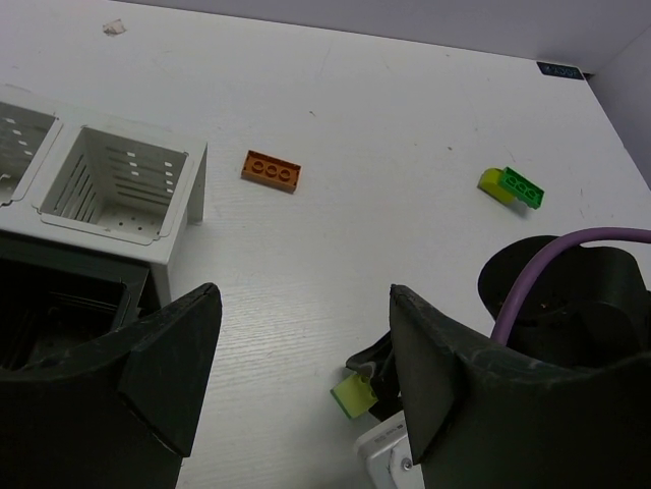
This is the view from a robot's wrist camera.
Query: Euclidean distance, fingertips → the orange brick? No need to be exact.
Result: Around 33 cm
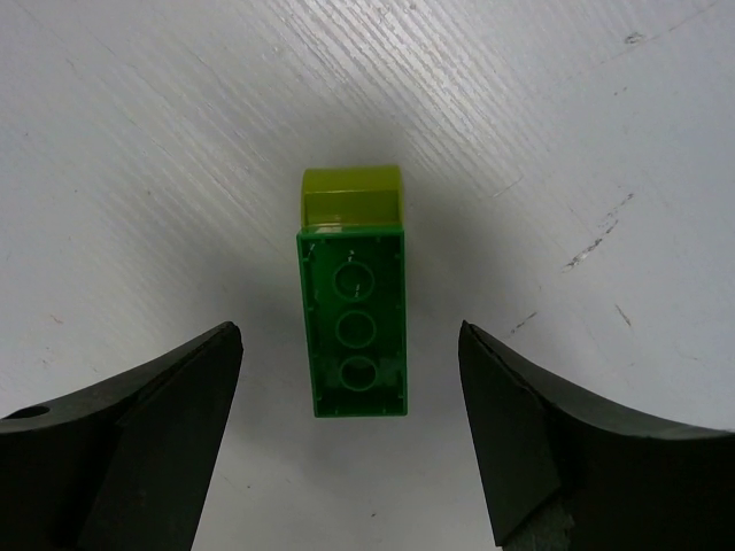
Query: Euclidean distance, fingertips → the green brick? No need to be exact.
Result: Around 3 cm
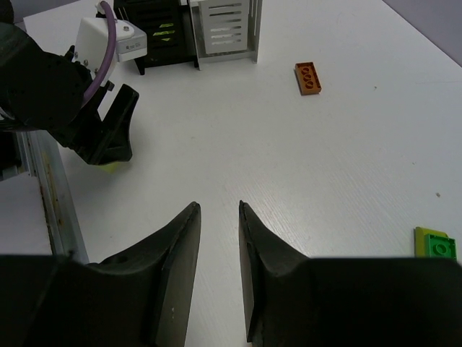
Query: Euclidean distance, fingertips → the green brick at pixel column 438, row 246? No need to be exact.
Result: Around 34 cm
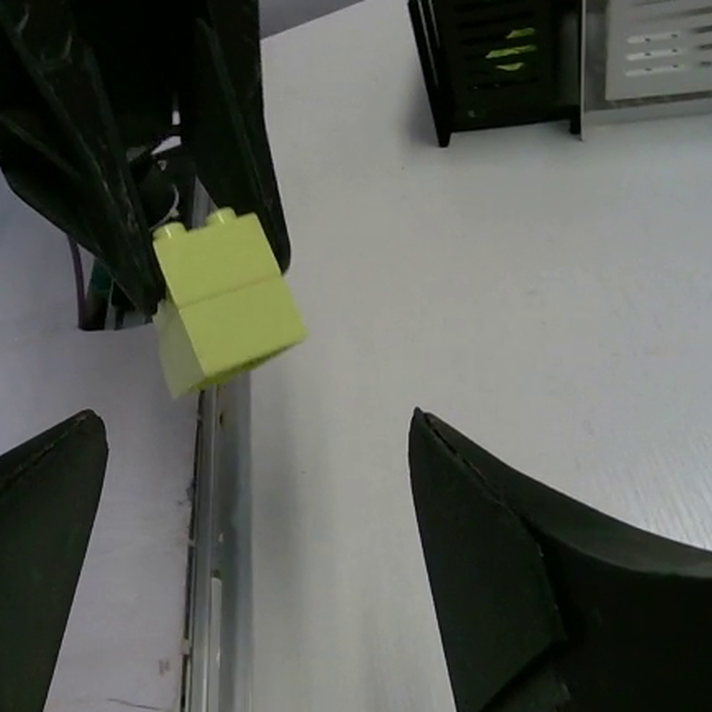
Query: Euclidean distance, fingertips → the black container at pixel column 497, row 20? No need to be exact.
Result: Around 41 cm
